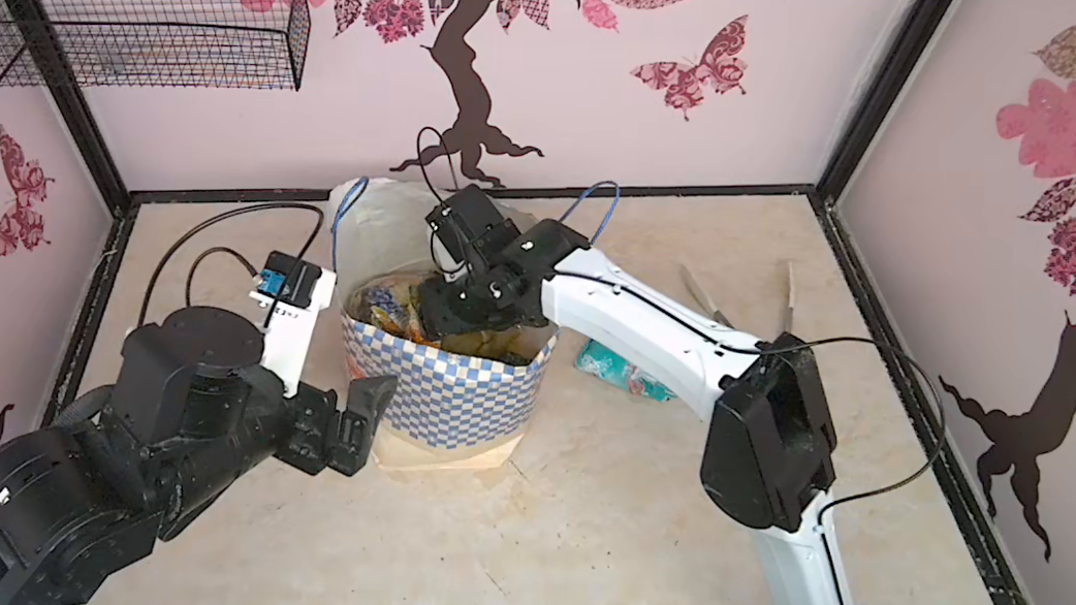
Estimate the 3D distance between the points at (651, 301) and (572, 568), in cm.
42.0
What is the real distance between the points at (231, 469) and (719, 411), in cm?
32.9
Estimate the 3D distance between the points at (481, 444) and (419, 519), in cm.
12.9
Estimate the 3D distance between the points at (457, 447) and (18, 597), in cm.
55.5
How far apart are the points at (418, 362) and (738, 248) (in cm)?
64.4
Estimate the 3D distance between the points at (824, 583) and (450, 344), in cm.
42.4
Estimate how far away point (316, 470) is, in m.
0.520
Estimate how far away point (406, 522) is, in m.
0.902
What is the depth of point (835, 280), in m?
1.122
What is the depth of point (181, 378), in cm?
38.9
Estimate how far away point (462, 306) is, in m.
0.795
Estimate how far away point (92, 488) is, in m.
0.388
